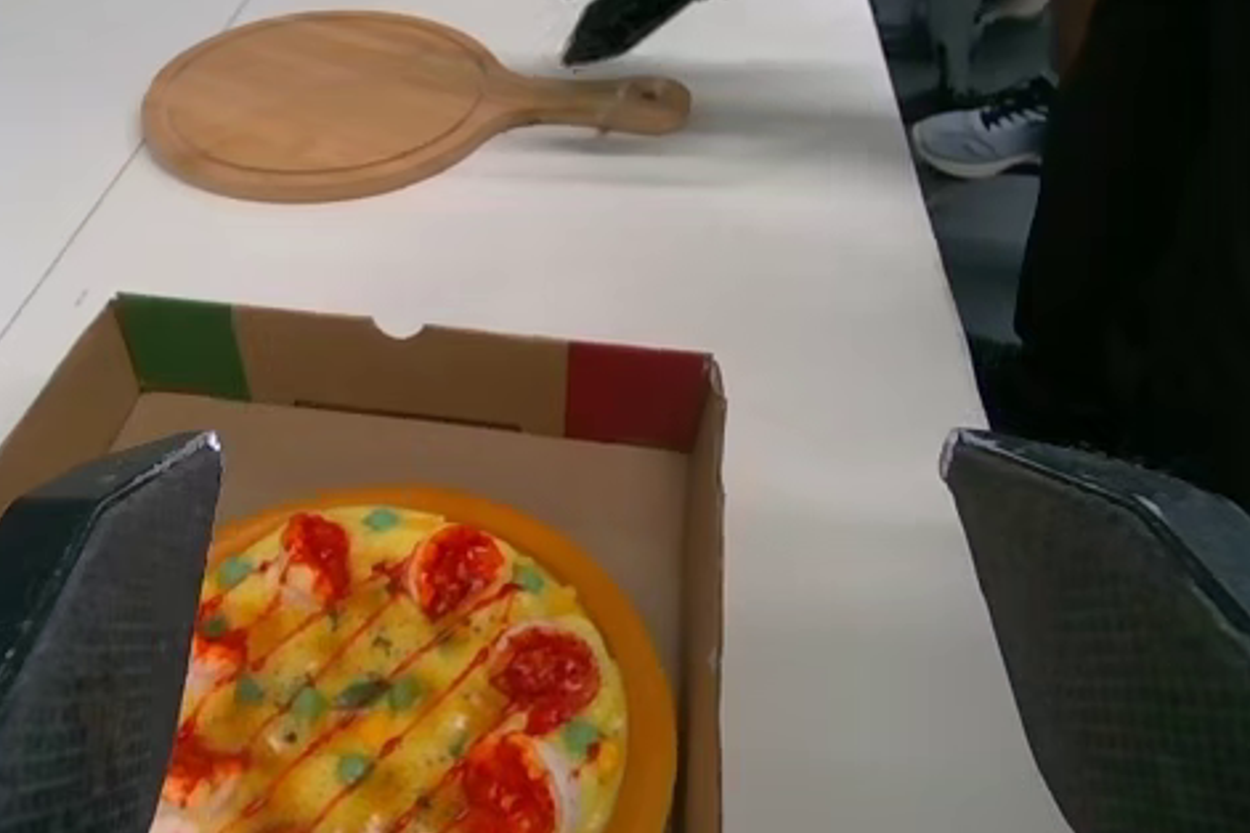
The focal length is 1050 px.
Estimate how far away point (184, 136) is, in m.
0.521
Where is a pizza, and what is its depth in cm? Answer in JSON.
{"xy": [394, 775], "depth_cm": 26.6}
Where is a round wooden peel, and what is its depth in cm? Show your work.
Pixel: (311, 107)
Opposite edges: (144, 107), (688, 107)
Size in the image = 688 - 144 = 544 px
Actual size ≈ 28.0 cm
Distance = focal length × actual size / size in the image = 1050 × 28.0 / 544 = 54.0 cm
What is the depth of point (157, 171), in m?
0.517
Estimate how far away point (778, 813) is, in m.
0.285
